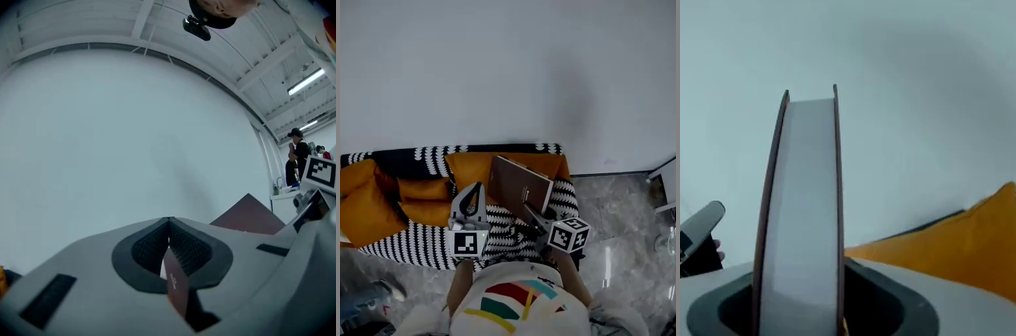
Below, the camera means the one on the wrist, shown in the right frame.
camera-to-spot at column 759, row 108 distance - 19in
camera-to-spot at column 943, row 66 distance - 13in
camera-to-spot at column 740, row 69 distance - 17in
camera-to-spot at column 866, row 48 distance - 14in
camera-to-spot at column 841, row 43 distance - 14in
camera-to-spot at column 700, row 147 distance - 24in
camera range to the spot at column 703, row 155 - 25in
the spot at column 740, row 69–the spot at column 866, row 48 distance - 16in
